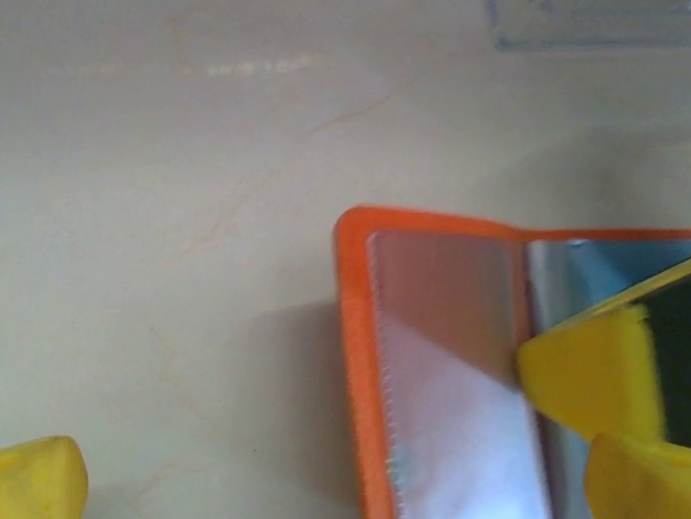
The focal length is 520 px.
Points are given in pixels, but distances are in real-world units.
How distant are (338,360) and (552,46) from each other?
0.120 meters

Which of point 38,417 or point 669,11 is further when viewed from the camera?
point 669,11

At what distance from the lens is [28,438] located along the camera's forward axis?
0.355ft

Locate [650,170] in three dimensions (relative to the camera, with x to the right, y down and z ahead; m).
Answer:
(0.100, -0.029, 0.173)

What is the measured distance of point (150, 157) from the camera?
0.124 m

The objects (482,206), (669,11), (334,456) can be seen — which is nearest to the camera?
(334,456)

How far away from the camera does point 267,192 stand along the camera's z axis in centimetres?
13.2

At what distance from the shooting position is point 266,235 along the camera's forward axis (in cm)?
13.0

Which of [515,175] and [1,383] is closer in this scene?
[1,383]

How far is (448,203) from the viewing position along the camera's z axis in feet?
0.484

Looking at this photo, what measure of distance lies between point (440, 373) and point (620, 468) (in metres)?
0.045

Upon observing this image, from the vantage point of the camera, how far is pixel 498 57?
0.523ft

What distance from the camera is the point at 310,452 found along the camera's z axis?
0.127 m

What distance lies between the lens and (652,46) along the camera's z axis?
0.180 metres

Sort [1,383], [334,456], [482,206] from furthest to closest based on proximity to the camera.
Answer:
[482,206] > [334,456] > [1,383]

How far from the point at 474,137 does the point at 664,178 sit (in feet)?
0.234

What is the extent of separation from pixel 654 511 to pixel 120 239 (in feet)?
0.378

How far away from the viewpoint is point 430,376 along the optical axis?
122mm

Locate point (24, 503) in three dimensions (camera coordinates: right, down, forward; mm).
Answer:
(-49, 37, 75)

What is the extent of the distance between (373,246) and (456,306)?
2.7 centimetres

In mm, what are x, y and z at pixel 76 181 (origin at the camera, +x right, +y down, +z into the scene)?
(-63, -18, 118)

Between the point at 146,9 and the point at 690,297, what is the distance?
0.136 meters
